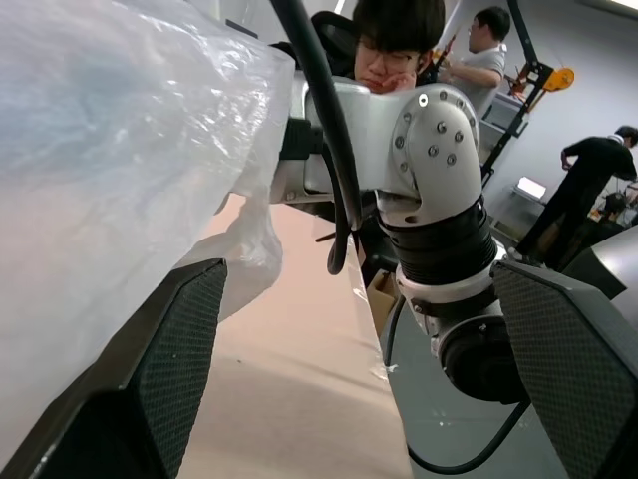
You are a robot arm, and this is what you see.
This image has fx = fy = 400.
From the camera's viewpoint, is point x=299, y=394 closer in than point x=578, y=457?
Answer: nope
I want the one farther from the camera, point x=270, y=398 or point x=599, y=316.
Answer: point x=270, y=398
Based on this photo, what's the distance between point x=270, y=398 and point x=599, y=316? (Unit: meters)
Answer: 0.239 meters
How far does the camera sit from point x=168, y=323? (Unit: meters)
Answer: 0.067 meters
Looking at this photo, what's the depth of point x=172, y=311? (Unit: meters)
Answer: 0.069 meters
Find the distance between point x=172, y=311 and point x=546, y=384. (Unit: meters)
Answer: 0.074 meters
